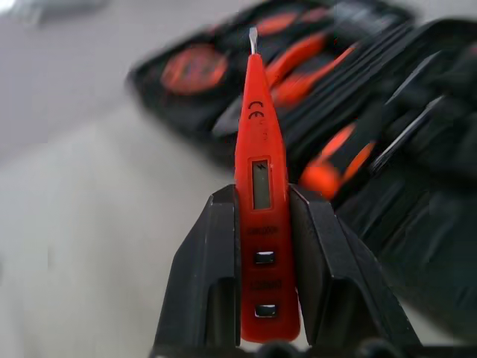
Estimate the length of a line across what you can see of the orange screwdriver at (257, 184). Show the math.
Physical size ≈ 1.6 cm
Edge pixels: (236, 185), (288, 183)
Size in the image = √((288 - 236)² + (185 - 183)²) = 52 px
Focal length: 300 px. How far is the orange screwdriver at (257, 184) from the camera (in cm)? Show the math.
Depth = focal length · physical size / size in the image = 300 · 1.6 / 52 = 9.2 cm
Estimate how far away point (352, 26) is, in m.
0.241
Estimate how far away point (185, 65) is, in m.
0.208
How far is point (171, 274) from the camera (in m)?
0.062
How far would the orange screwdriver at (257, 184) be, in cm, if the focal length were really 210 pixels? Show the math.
Depth = focal length · physical size / size in the image = 210 · 1.6 / 52 = 6.5 cm
